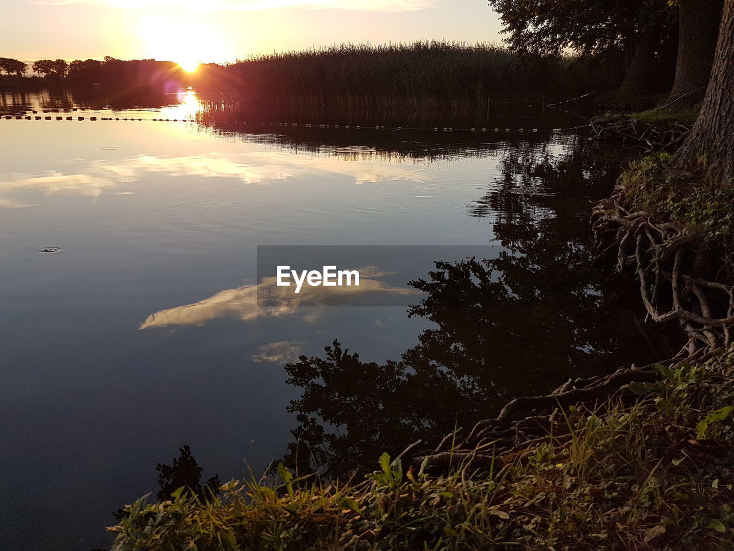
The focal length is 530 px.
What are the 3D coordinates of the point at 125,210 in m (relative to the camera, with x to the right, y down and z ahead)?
(-4.08, -1.09, 8.96)

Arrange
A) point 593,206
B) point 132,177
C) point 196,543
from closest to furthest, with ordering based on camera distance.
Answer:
1. point 196,543
2. point 593,206
3. point 132,177

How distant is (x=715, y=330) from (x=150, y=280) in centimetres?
560

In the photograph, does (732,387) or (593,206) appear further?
(593,206)

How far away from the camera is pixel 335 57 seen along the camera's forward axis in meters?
32.2

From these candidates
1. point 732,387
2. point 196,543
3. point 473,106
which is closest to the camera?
point 196,543

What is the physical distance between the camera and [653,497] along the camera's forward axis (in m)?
2.34

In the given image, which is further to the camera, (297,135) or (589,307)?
(297,135)

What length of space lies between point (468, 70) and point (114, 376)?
29.5 m

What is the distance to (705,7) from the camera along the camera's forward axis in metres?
16.7

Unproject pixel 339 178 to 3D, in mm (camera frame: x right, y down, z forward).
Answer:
(-622, -2163, 11852)

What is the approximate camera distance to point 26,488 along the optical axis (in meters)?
3.09

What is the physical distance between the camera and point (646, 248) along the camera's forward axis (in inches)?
239

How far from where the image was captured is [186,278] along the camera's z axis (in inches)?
243

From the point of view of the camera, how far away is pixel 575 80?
3562cm

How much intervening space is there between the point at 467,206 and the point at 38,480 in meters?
7.91

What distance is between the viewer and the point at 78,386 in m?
4.07

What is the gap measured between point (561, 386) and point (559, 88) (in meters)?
35.6

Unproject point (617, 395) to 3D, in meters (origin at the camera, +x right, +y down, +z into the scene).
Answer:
(1.59, 0.76, 3.36)

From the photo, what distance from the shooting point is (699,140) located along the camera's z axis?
7.29 metres

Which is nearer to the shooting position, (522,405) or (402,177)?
(522,405)

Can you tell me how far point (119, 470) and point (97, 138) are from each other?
18.1 metres

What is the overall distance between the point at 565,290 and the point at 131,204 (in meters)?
7.33
